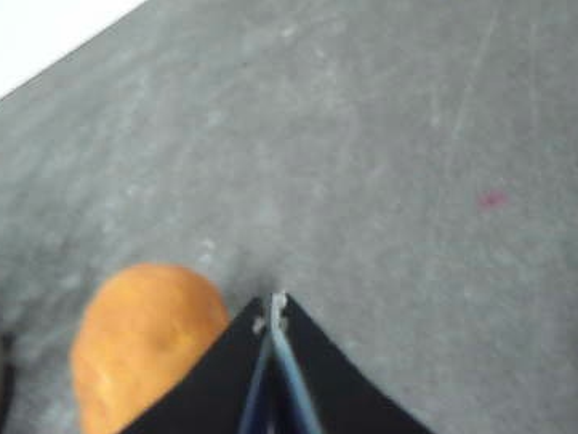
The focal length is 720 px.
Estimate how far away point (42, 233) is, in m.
0.532
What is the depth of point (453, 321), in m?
0.265
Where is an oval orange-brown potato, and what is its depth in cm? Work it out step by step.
Location: (154, 317)
Edges: (76, 397), (199, 275)
Apparent size = √((199 - 76)² + (397 - 275)²) = 173 px
True size ≈ 6.7 cm
Depth = focal length × true size / apparent size = 720 × 6.7 / 173 = 27.9 cm
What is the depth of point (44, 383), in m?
0.393
